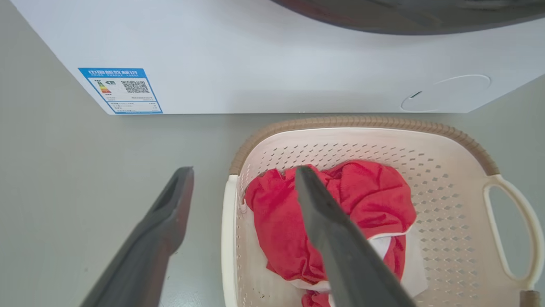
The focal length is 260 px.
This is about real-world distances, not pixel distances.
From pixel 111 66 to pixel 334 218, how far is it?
290 mm

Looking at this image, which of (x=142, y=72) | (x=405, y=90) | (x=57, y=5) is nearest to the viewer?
(x=57, y=5)

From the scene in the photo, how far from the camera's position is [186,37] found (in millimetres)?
227

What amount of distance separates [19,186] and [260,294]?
37.4cm

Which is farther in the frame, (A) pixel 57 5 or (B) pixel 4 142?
(B) pixel 4 142

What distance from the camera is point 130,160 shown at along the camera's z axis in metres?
0.370

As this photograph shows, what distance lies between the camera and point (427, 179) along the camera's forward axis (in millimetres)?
352

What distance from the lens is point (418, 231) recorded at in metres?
0.373

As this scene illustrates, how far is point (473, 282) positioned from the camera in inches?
12.00

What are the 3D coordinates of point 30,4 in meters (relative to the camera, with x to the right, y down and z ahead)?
(-0.191, -0.117, 0.171)

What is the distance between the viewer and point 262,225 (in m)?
0.347

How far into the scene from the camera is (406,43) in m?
0.262

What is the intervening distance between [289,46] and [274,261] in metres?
0.259

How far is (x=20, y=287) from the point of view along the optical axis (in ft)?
0.968

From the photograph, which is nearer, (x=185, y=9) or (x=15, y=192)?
(x=185, y=9)

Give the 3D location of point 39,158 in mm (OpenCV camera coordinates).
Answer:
(-352, 9, 349)

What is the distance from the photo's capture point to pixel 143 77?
284 mm

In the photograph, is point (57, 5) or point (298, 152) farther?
point (298, 152)

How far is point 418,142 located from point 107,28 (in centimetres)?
35.5

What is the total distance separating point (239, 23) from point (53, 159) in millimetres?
353

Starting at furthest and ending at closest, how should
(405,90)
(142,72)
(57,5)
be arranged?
(405,90)
(142,72)
(57,5)

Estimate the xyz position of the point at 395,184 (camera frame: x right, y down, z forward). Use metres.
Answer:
(0.148, 0.037, 0.327)

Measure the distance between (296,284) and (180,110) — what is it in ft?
0.945
